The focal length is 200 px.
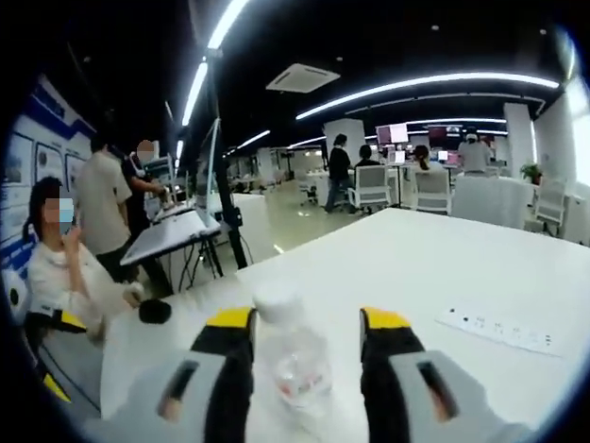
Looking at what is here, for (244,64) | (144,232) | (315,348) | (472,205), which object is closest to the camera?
(315,348)

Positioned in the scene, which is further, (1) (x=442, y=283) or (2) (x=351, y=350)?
(1) (x=442, y=283)

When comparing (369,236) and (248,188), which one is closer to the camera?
(369,236)

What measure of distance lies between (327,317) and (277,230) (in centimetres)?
307.1

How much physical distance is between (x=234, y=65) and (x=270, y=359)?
3.29m

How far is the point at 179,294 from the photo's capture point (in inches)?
16.59

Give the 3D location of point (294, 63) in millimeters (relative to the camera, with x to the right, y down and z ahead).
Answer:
(-49, -2188, 2102)

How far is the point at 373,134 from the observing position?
5.01 m

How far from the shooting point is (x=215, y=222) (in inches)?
17.59

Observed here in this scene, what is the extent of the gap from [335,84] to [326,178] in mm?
2055

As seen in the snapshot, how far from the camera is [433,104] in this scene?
3619mm

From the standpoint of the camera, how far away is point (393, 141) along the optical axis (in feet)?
9.61

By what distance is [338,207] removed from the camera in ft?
13.63

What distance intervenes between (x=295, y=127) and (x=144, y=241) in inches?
215.11

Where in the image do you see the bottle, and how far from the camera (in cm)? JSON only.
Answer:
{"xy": [290, 358], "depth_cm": 11.5}

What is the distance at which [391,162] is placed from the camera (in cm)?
312.6

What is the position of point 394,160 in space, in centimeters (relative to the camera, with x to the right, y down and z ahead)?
(177.0, -111.6, 312.2)

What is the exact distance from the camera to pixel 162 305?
34.4cm

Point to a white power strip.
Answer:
(499, 330)
